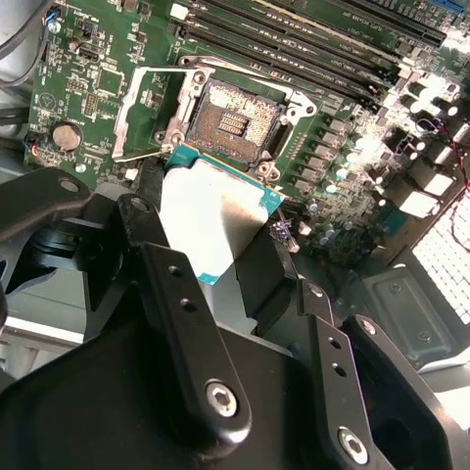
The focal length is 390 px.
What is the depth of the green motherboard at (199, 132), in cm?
28.4
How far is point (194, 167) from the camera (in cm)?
13.3
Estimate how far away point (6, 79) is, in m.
0.284
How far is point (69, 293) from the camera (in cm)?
22.1
